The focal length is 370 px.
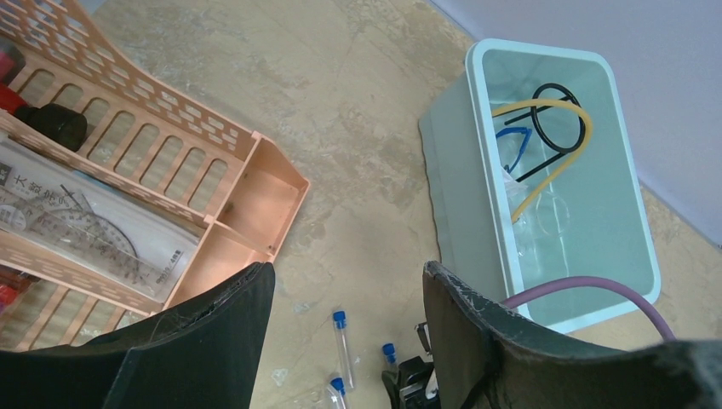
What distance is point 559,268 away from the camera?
19.48 inches

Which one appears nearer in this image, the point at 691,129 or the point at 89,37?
the point at 89,37

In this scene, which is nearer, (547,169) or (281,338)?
(281,338)

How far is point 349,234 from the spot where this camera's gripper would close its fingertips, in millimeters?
275

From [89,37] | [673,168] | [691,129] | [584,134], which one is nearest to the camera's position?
[89,37]

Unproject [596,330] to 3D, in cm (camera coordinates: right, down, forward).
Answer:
(35.1, 18.6, 55.3)

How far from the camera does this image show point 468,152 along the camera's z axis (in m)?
0.372

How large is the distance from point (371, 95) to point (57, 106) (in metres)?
0.316

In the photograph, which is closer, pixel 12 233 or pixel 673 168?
pixel 12 233

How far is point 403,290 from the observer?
1.435 feet

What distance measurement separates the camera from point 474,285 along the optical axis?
38.9 cm

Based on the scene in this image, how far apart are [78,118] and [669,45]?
0.662 metres

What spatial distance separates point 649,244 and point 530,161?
168 mm

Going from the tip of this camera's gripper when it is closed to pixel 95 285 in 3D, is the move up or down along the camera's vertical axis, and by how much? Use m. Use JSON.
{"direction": "down", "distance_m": 0.035}

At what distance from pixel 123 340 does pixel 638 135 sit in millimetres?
740

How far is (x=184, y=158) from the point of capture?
0.365 meters

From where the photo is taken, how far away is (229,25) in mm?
407

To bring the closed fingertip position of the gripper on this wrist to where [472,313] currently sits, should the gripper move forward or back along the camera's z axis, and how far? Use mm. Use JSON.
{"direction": "back", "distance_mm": 57}

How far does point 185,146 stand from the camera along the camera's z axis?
0.365 m

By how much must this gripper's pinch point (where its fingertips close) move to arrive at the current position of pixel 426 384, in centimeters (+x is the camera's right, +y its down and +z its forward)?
(5.7, 12.0, 15.1)

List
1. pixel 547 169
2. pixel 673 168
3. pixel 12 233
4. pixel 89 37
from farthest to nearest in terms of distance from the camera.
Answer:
pixel 673 168 → pixel 547 169 → pixel 12 233 → pixel 89 37

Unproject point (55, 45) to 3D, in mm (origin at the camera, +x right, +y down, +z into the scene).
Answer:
(-253, -132, 295)

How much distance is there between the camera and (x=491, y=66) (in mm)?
379

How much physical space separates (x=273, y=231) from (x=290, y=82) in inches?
6.90

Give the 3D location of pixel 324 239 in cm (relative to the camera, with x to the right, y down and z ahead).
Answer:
(-4.7, 3.6, 41.0)

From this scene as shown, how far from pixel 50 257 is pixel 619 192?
577 millimetres

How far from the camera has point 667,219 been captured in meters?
0.672
